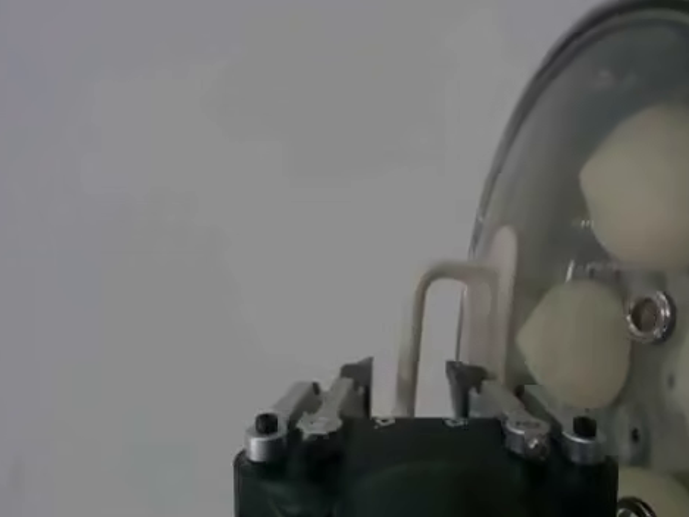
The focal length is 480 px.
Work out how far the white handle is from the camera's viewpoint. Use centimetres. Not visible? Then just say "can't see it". 51.7
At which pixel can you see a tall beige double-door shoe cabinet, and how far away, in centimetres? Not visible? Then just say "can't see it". can't see it
